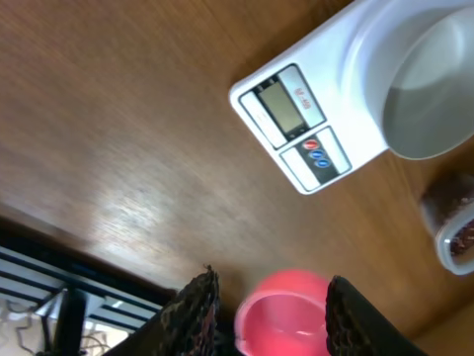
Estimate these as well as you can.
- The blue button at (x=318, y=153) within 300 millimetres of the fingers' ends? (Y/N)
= Y.
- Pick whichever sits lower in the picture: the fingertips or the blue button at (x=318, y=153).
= The fingertips.
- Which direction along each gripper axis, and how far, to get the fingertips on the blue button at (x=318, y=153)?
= Right 41 millimetres / down 47 millimetres / forward 230 millimetres.
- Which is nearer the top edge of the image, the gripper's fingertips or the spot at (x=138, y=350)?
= The gripper's fingertips.
